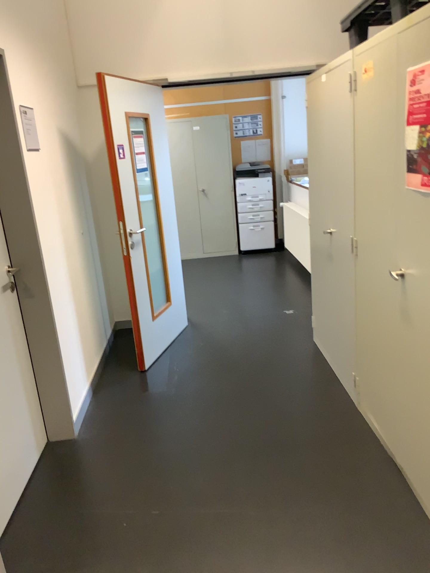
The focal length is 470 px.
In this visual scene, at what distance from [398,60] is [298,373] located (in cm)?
204

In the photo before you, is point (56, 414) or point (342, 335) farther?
point (342, 335)

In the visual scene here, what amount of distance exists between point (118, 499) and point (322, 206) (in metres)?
2.03

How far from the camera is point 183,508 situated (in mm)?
2074

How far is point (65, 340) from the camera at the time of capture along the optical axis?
8.98 ft

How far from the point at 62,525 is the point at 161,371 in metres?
1.42

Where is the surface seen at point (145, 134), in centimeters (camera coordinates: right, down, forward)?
(-50, -106, 346)

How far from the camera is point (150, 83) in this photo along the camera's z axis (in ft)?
11.9

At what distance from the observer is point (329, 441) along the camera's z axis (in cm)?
244

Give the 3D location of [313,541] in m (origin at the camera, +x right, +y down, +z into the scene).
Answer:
(0.39, 1.02, 1.85)

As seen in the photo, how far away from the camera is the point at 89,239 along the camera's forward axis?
146 inches

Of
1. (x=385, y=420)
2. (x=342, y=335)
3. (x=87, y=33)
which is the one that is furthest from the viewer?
(x=87, y=33)

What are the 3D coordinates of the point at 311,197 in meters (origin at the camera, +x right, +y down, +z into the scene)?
(0.63, -0.54, 3.08)

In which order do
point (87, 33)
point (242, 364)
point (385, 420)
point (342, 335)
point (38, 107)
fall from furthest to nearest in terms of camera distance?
point (87, 33) → point (242, 364) → point (342, 335) → point (38, 107) → point (385, 420)

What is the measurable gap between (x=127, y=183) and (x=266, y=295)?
88.7 inches

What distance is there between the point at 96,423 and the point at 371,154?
209 centimetres

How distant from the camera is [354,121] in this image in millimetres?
2262

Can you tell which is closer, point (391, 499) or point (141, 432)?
point (391, 499)

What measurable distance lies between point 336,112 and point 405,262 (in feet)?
3.71

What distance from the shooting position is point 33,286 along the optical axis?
8.08 ft

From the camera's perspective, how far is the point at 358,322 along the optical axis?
253 cm

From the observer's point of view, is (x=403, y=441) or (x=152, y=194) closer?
(x=403, y=441)

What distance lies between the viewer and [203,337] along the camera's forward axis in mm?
3889
